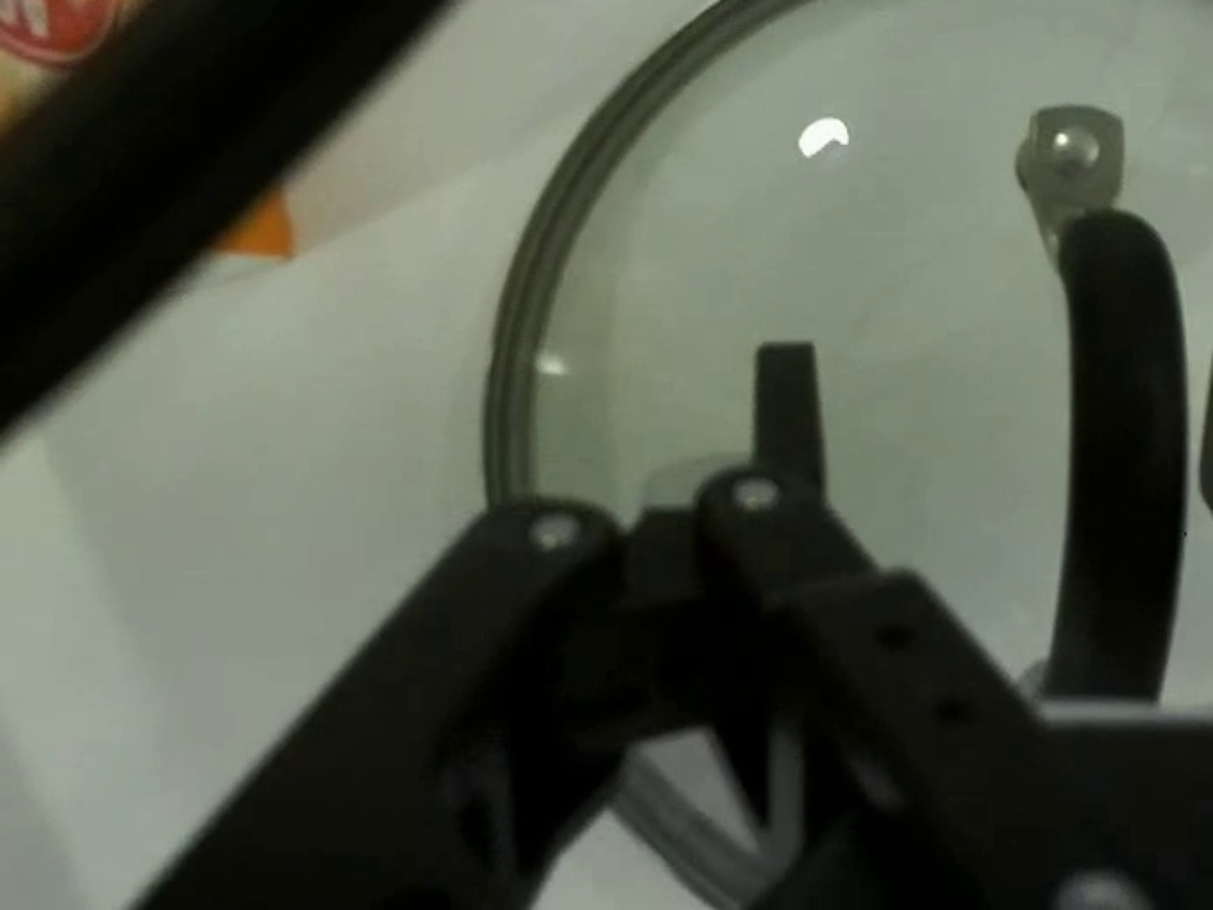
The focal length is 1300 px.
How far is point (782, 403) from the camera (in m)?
0.146
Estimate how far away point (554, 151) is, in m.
0.212
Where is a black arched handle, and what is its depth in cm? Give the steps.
Position in the image: (1127, 324)
Endpoints: (1070, 452), (1185, 456)
Size in pixels = √((1185 − 1070)² + (456 − 452)²) = 115 px
True size ≈ 1.2 cm
Depth = focal length × true size / size in pixels = 1300 × 1.2 / 115 = 13.6 cm
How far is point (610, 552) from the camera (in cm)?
11.6
